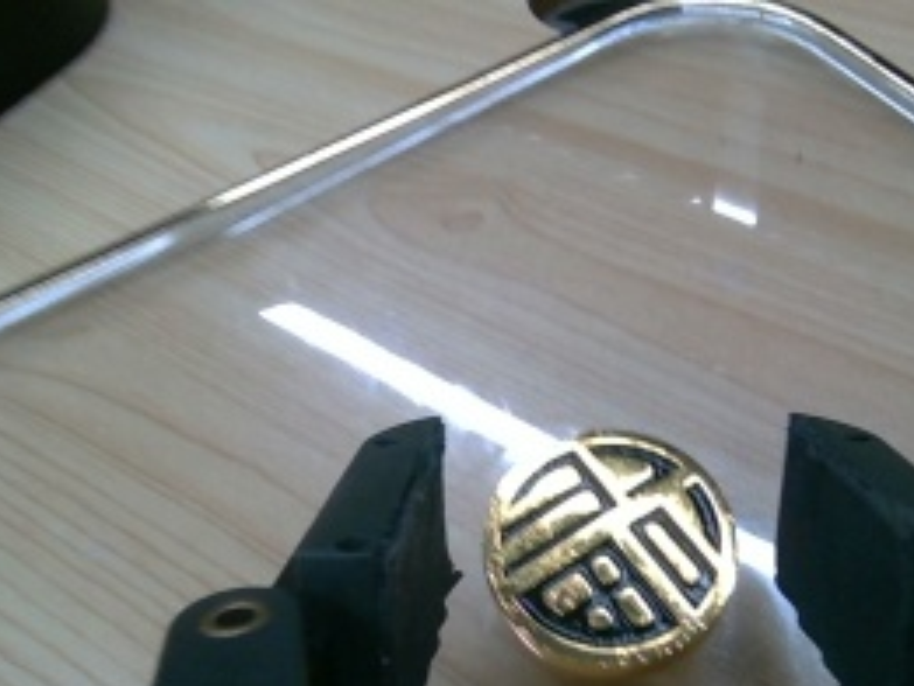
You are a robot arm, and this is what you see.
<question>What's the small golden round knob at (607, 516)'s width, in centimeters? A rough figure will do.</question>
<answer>About 3 cm</answer>
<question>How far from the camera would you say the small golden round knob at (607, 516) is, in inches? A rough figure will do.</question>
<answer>About 4 in</answer>
